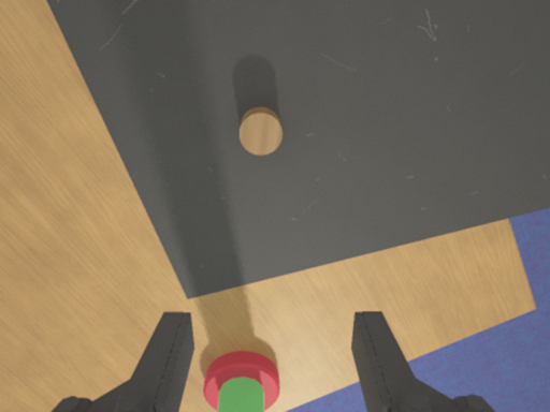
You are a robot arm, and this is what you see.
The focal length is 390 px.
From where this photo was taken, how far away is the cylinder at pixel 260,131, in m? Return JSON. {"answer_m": 0.313}
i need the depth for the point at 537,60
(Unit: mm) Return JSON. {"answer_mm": 323}
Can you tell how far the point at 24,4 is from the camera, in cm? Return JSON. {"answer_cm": 28.8}
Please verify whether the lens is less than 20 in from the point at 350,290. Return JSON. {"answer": true}
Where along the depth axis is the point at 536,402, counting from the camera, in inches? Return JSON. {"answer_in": 76.5}
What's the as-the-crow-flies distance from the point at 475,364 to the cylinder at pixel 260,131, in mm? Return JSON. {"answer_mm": 1936}
